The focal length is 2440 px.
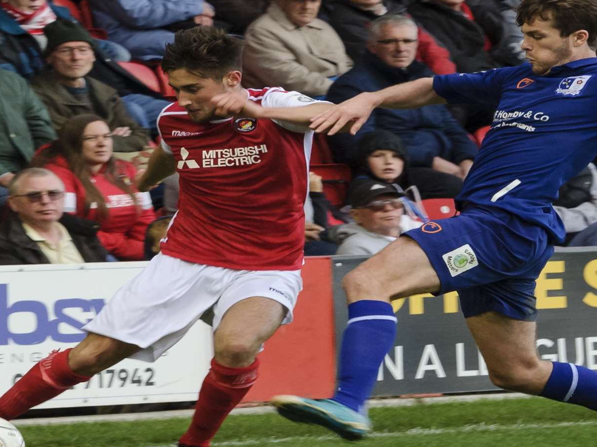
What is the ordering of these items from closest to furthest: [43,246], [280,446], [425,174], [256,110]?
[256,110] < [280,446] < [43,246] < [425,174]

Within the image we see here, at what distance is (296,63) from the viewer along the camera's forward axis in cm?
1789

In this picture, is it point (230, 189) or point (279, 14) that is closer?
point (230, 189)

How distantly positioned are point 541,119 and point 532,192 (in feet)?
0.95

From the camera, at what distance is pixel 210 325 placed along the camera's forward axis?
965 cm

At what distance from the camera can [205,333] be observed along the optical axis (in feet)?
45.1

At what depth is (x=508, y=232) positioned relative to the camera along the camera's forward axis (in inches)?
347

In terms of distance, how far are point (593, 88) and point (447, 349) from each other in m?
5.31

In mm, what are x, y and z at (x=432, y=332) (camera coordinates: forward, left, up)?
(14140, -776, -632)

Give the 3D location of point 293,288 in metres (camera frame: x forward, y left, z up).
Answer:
(9.49, 0.02, -0.25)

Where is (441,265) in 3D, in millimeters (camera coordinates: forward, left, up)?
(8584, -506, -148)

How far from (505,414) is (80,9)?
6946 millimetres

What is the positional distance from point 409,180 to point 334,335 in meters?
2.98

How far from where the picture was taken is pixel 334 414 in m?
7.60

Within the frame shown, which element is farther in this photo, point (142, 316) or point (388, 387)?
point (388, 387)

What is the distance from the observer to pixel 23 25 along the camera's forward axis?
16.8m

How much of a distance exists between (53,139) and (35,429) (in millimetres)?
3613

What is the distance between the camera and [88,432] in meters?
12.4

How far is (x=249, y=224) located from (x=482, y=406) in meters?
4.36

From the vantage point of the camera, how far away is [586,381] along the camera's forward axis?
973cm

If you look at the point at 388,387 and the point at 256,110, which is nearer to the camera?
the point at 256,110

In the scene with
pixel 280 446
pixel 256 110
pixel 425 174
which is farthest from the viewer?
pixel 425 174

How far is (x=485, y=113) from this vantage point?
1871cm
